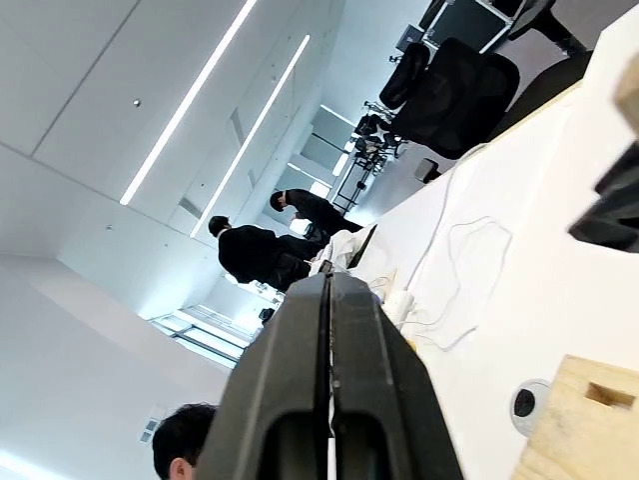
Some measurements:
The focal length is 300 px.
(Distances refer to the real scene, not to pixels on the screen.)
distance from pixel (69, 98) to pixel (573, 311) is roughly 107.6 inches
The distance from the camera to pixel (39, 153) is 76.7 inches.
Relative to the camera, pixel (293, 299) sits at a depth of 2.9 inches.
